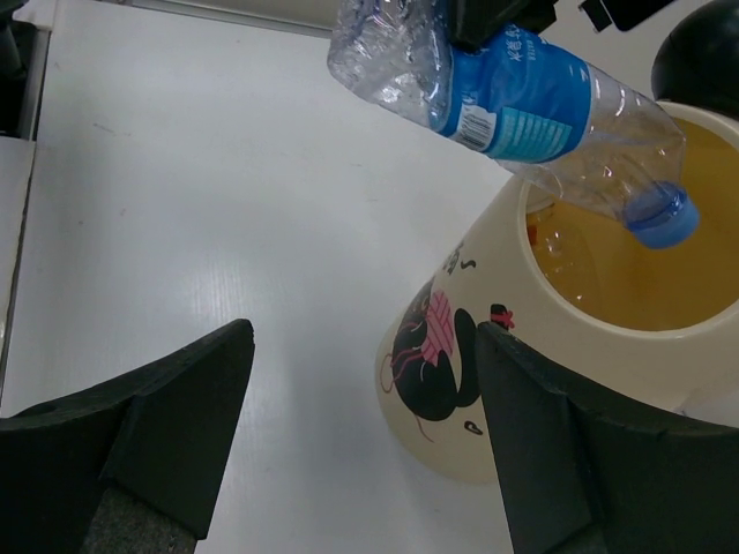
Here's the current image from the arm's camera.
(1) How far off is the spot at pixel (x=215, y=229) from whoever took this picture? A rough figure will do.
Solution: roughly 50 cm
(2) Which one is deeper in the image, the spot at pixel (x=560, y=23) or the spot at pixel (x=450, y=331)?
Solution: the spot at pixel (x=560, y=23)
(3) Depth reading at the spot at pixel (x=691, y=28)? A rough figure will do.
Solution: roughly 26 cm
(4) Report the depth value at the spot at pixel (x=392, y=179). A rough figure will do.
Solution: roughly 64 cm
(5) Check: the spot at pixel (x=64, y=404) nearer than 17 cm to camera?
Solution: yes
